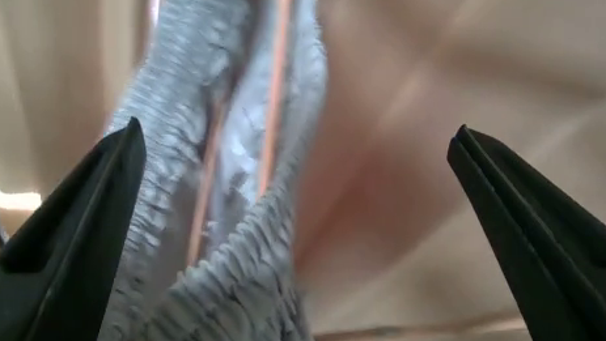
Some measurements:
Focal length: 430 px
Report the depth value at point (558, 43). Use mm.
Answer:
346
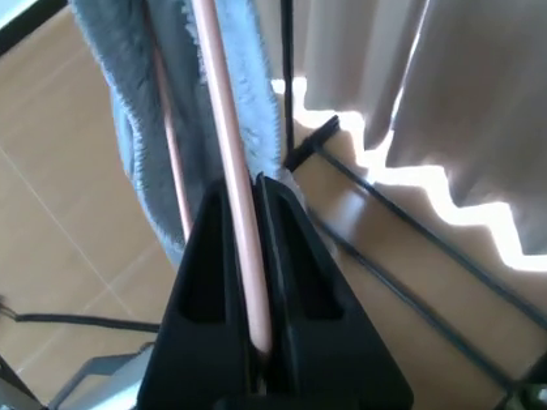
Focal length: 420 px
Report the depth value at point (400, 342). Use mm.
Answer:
1009
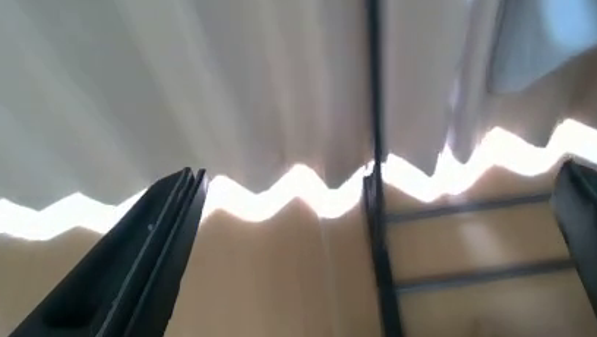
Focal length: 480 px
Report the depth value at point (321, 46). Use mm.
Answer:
798
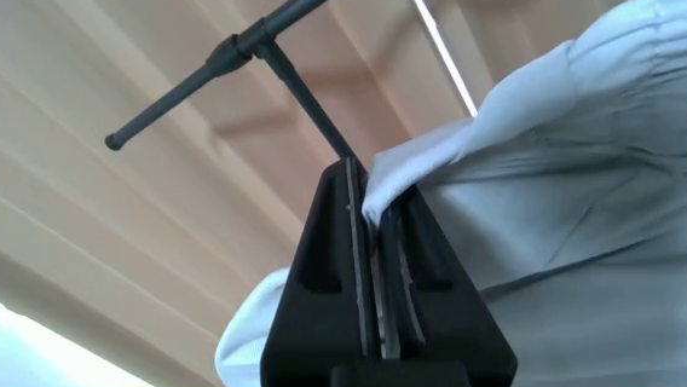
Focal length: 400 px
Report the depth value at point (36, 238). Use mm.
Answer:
945
